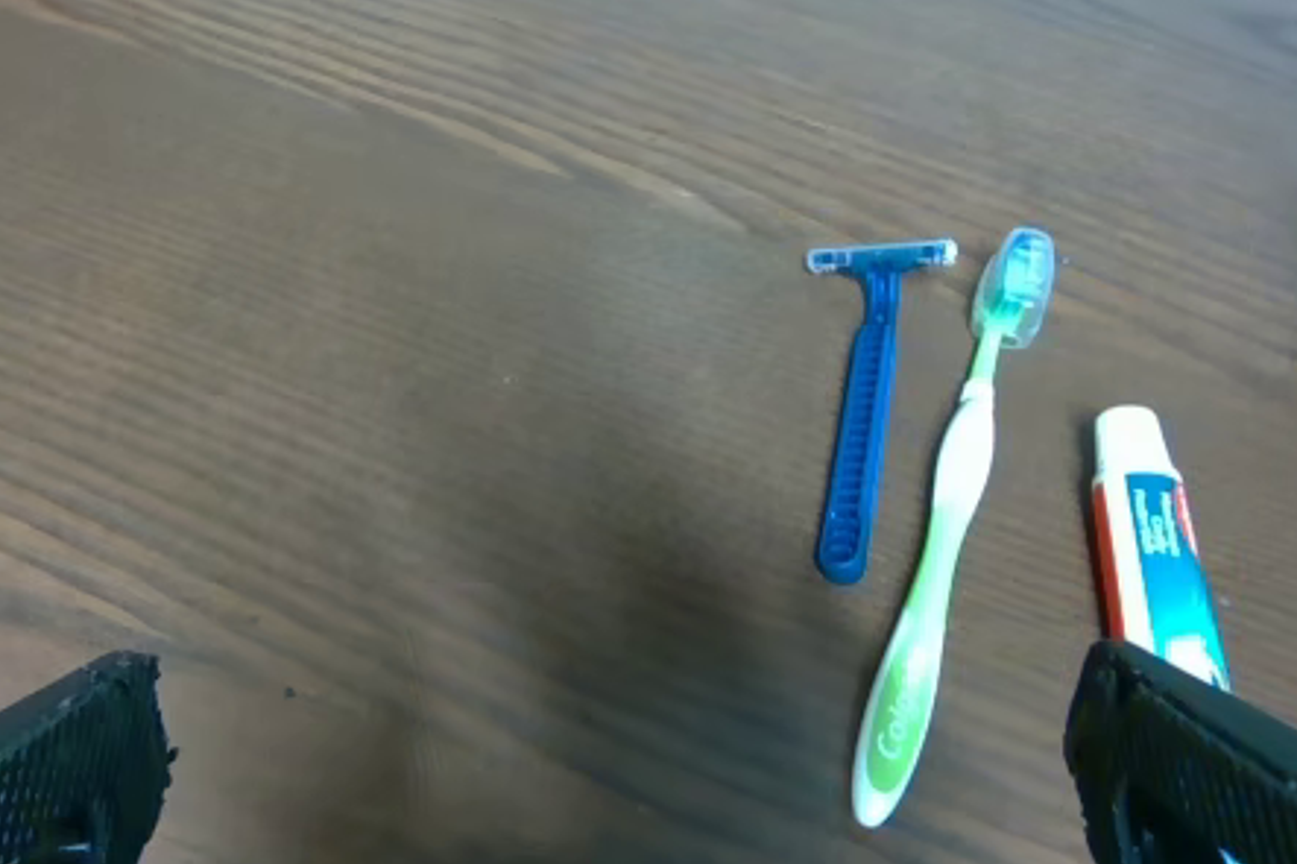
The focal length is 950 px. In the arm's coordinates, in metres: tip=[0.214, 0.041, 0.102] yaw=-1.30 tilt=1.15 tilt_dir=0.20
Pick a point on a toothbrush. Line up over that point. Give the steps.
Toothbrush: pixel (1017, 276)
Spot straight below the gripper: below the image
Error right in the image ~ 0.142 m
Error up in the image ~ 0.167 m
Image right, in the arm's axes = (cos(yaw), sin(yaw)) = (cos(-1.30), sin(-1.30)) = (0.267, -0.964)
Image up, in the arm's axes = (-sin(yaw), cos(yaw)) = (0.964, 0.267)
Move = error right * image right + error up * image up = 0.142 * (0.267, -0.964) + 0.167 * (0.964, 0.267) = (0.199, -0.092) m
New position = tip + move = (0.214, 0.041) + (0.199, -0.092) = (0.413, -0.051) m
Length of the move = sqrt(0.199**2 + (-0.092)**2) = 0.219 m
Lined up before the move (within 0.02 m)? 0.219 >= 0.02, so no
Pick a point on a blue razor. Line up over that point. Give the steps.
Blue razor: pixel (879, 262)
Spot straight below the gripper: below the image
Error right in the image ~ 0.105 m
Error up in the image ~ 0.179 m
Image right, in the arm's axes = (cos(yaw), sin(yaw)) = (cos(-1.30), sin(-1.30)) = (0.267, -0.964)
Image up, in the arm's axes = (-sin(yaw), cos(yaw)) = (0.964, 0.267)
Move = error right * image right + error up * image up = 0.105 * (0.267, -0.964) + 0.179 * (0.964, 0.267) = (0.201, -0.053) m
New position = tip + move = (0.214, 0.041) + (0.201, -0.053) = (0.415, -0.012) m
Length of the move = sqrt(0.201**2 + (-0.053)**2) = 0.208 m
Lined up before the move (within 0.02 m)? 0.208 >= 0.02, so no
